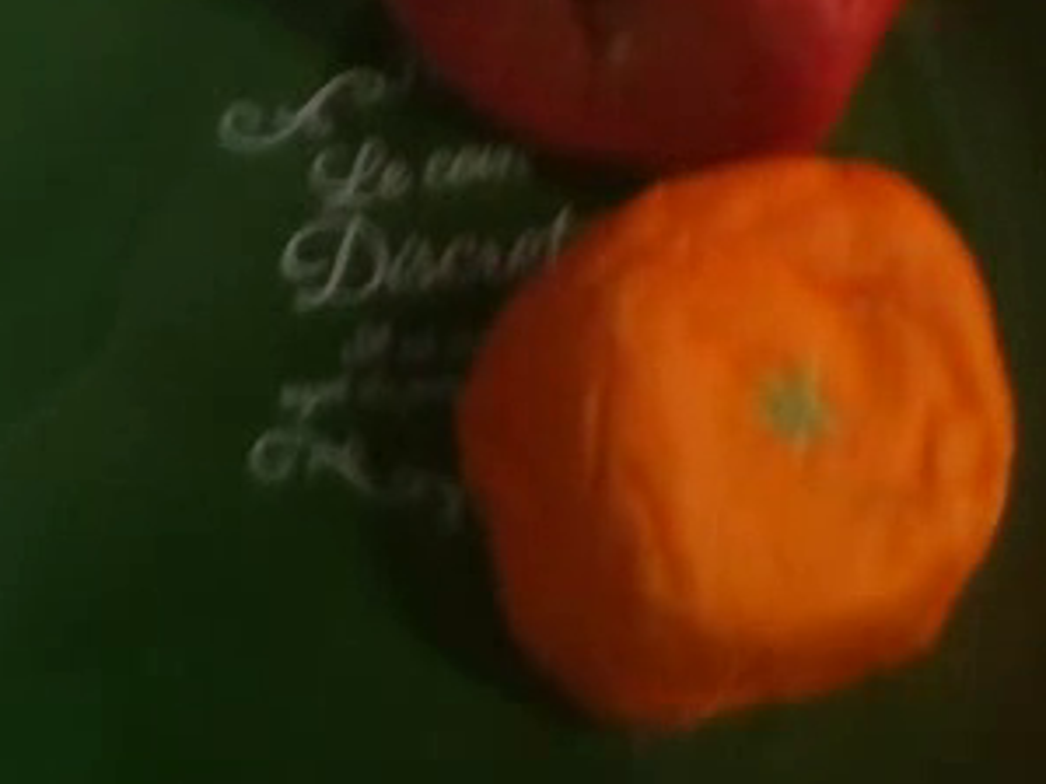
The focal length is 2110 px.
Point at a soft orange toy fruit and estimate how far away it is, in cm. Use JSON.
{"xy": [739, 425], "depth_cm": 22.5}
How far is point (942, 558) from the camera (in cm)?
22.9
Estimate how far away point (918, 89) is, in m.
0.287
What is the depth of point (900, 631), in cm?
23.5
